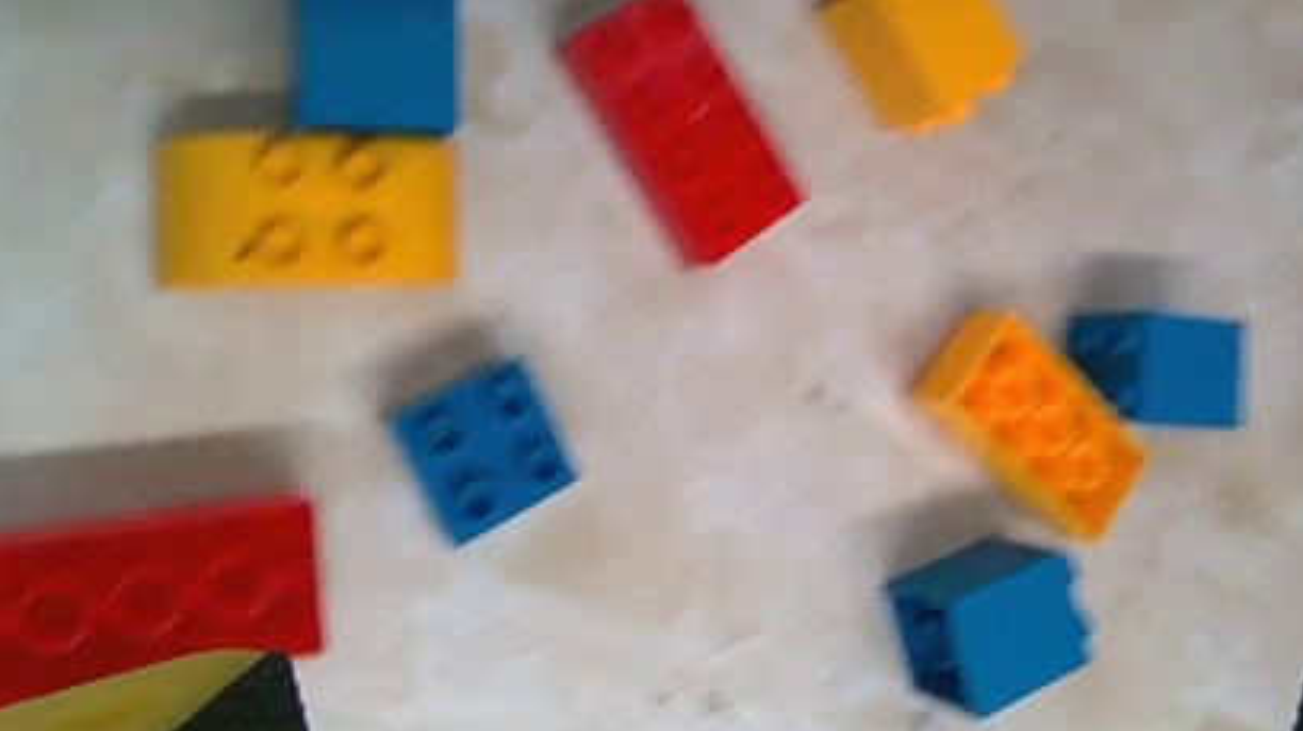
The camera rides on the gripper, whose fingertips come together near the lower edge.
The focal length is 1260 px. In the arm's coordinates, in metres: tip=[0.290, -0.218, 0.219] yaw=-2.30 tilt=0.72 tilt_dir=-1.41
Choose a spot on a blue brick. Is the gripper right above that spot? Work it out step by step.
Blue brick: pixel (480, 442)
Going straight down, the gripper lands at: (340, 484)
Gap right in the image ≈ 0.026 m
Gap up in the image ≈ 0.010 m
Image right, in the arm's axes = (cos(yaw), sin(yaw)) = (cos(-2.30), sin(-2.30)) = (-0.666, -0.746)
Image up, in the arm's axes = (-sin(yaw), cos(yaw)) = (0.746, -0.666)
Move = gap right × image right + gap up × image up = 0.026 × (-0.666, -0.746) + 0.010 × (0.746, -0.666) = (-0.010, -0.026) m
Target = tip + move = (0.290, -0.218) + (-0.010, -0.026) = (0.280, -0.244) m
Distance to move = √((-0.010)² + (-0.026)²) = 0.028 m
Lined up (within 0.02 m)? 0.028 ≥ 0.02, so no
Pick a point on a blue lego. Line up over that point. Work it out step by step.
Blue lego: pixel (991, 627)
Going straight down, the gripper lands at: (340, 484)
Gap right in the image ≈ 0.152 m
Gap up in the image ≈ -0.038 m
Image right, in the arm's axes = (cos(yaw), sin(yaw)) = (cos(-2.30), sin(-2.30)) = (-0.666, -0.746)
Image up, in the arm's axes = (-sin(yaw), cos(yaw)) = (0.746, -0.666)
Move = gap right × image right + gap up × image up = 0.152 × (-0.666, -0.746) + (-0.038) × (0.746, -0.666) = (-0.130, -0.088) m
Target = tip + move = (0.290, -0.218) + (-0.130, -0.088) = (0.160, -0.306) m
Distance to move = √((-0.130)² + (-0.088)²) = 0.157 m
Lined up before moving (within 0.02 m)? 0.157 ≥ 0.02, so no
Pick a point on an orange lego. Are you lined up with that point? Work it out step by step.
Orange lego: pixel (998, 381)
Going straight down, the gripper lands at: (340, 484)
Gap right in the image ≈ 0.163 m
Gap up in the image ≈ 0.023 m
Image right, in the arm's axes = (cos(yaw), sin(yaw)) = (cos(-2.30), sin(-2.30)) = (-0.666, -0.746)
Image up, in the arm's axes = (-sin(yaw), cos(yaw)) = (0.746, -0.666)
Move = gap right × image right + gap up × image up = 0.163 × (-0.666, -0.746) + 0.023 × (0.746, -0.666) = (-0.091, -0.137) m
Target = tip + move = (0.290, -0.218) + (-0.091, -0.137) = (0.199, -0.355) m
Distance to move = √((-0.091)² + (-0.137)²) = 0.164 m
Lined up (within 0.02 m)? 0.164 ≥ 0.02, so no
